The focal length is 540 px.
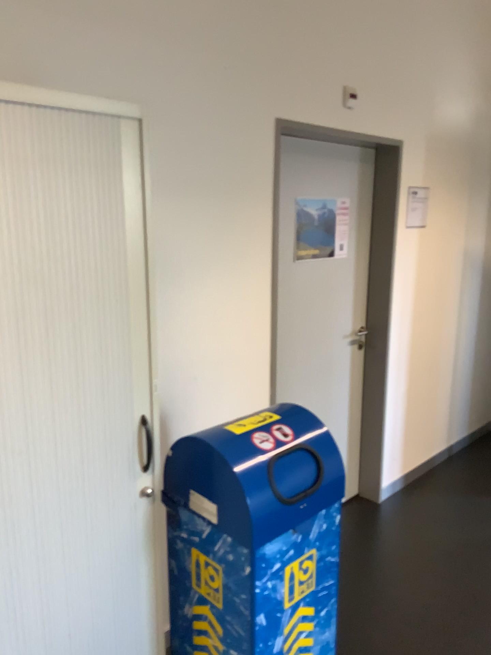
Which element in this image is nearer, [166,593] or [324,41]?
[166,593]

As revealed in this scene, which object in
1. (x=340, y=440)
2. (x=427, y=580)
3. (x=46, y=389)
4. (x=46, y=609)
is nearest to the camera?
(x=46, y=389)

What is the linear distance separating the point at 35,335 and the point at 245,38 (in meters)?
1.42

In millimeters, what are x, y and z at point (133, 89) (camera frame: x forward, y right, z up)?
(1651, -342, 708)

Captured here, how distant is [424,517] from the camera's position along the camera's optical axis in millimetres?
2973

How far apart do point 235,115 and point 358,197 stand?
1.08 m

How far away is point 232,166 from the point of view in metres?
2.00

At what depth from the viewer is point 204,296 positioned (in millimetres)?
1998

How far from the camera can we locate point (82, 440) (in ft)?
4.03

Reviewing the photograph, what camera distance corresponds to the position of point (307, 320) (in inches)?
105

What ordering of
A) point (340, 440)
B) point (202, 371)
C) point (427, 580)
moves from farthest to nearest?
point (340, 440) → point (427, 580) → point (202, 371)

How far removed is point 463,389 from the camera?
12.3 feet

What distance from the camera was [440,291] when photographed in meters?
3.37

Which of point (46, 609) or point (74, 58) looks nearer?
point (46, 609)

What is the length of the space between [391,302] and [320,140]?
3.26 ft

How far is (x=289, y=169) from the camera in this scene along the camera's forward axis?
2395mm

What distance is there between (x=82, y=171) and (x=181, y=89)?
802 millimetres

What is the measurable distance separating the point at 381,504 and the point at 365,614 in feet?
3.10

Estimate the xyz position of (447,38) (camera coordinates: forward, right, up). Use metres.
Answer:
(2.97, 1.12, 1.56)

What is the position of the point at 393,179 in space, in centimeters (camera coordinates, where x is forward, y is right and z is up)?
(283, 79, 74)

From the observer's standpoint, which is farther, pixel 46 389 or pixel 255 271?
pixel 255 271

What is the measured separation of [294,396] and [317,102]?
1377mm

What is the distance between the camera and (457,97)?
315 cm
